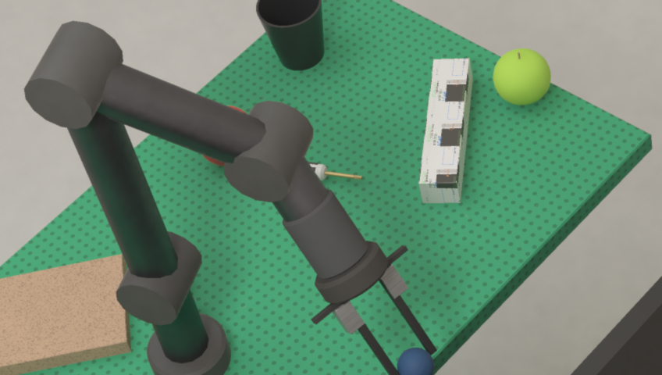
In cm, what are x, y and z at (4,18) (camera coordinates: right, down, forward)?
(-64.4, -33.3, 376.5)

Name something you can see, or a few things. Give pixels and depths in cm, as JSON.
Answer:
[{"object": "box", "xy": [446, 131], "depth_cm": 230.2}, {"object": "cup", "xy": [293, 30], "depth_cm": 239.4}]

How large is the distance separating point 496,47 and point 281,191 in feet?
5.294

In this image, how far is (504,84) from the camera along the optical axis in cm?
232.3

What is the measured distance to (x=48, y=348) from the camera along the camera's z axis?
7.265 ft

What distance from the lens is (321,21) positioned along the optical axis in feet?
7.952

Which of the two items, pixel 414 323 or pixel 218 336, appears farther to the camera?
pixel 218 336

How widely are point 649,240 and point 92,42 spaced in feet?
5.045

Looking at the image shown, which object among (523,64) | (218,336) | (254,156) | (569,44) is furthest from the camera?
(569,44)

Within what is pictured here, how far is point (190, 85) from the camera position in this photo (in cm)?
355.6

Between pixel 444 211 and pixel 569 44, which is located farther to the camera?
pixel 569 44

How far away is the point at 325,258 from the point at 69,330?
0.410m

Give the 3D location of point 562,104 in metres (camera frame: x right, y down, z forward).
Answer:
(0.285, -0.102, 2.350)

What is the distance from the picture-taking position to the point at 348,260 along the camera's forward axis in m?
1.962

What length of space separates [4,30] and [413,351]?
1.925m

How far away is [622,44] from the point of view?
3433mm

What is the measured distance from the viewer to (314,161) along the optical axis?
235.9 centimetres

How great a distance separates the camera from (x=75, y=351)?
86.80 inches
